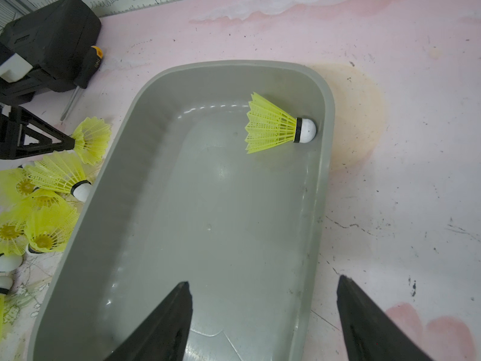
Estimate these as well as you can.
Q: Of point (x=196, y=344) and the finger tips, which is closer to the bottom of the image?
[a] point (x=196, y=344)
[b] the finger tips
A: [a]
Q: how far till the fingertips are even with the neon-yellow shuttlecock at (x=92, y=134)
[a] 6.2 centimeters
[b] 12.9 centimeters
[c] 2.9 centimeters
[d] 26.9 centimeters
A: [d]
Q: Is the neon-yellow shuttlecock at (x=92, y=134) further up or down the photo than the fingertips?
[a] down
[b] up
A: [b]
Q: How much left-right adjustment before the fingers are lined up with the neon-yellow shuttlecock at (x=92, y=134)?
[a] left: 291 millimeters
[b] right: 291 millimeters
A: [a]
